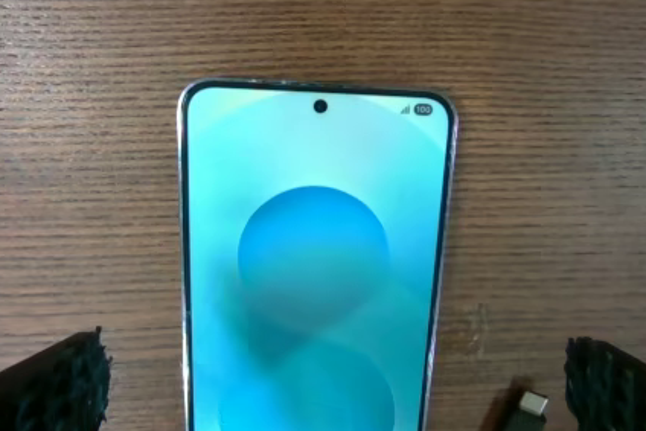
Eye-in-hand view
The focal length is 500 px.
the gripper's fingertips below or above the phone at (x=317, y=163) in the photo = below
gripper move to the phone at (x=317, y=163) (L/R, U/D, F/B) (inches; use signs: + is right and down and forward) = (+0, -1, +2)
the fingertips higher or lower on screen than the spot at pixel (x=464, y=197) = lower
